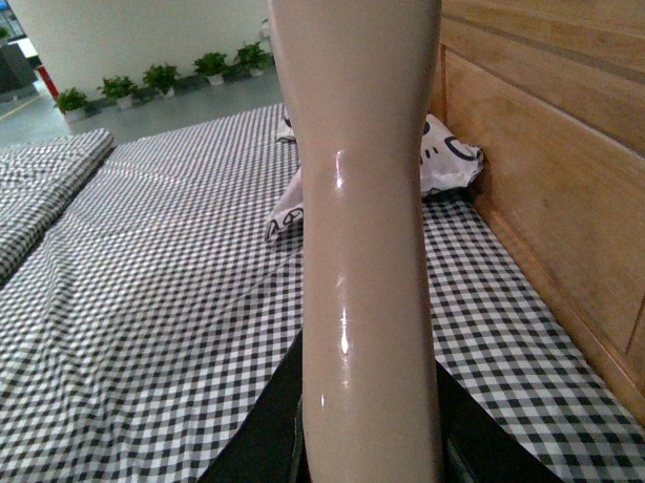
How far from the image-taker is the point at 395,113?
0.08 m

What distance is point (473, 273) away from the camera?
63.8 centimetres

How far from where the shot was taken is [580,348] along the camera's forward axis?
0.51m

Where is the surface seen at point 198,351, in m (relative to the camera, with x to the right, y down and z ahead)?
(-0.189, 0.167, 0.630)

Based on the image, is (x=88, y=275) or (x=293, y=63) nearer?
(x=293, y=63)

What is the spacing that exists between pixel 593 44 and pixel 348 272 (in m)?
0.46

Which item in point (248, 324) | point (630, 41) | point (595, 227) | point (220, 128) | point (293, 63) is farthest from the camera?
point (220, 128)

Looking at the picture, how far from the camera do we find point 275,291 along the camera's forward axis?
2.330 feet

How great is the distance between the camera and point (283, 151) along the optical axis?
3.878ft

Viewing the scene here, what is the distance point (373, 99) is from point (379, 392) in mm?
55

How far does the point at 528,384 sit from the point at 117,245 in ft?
2.83

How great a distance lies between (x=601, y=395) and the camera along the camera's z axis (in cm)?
44.9

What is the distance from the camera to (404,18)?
87 mm

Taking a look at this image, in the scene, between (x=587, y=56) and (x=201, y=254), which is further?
(x=201, y=254)

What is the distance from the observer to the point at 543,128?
0.51 m

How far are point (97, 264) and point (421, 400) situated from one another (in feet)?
3.18

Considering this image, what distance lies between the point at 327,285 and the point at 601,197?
0.46 m

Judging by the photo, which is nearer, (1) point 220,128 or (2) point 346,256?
(2) point 346,256

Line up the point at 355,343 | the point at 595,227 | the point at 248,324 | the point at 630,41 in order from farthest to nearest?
the point at 248,324 > the point at 595,227 > the point at 630,41 > the point at 355,343

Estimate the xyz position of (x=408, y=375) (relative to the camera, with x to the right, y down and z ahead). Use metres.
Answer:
(0.014, 0.022, 0.068)

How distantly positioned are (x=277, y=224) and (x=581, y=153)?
49.4 centimetres

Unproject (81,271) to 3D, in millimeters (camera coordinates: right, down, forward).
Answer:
(-517, 64, 885)

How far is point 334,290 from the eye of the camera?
74 millimetres
